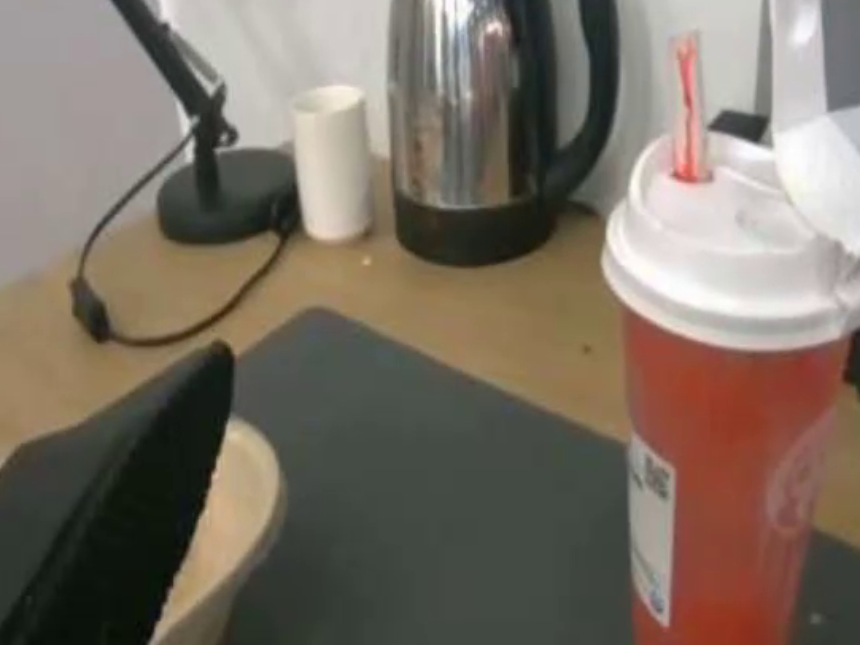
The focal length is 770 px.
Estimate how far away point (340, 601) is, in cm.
40.5
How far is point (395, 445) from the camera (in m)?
0.50
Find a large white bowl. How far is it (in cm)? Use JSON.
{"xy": [242, 513], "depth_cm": 36.9}
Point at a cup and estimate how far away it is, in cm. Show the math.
Location: (333, 156)
Endpoints: (294, 167), (370, 160)
Apparent size = √((370 - 294)² + (167 - 160)²) = 76 px
Real size ≈ 6.8 cm
Depth = focal length · real size / apparent size = 770 · 6.8 / 76 = 68.9 cm
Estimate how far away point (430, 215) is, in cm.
67.1
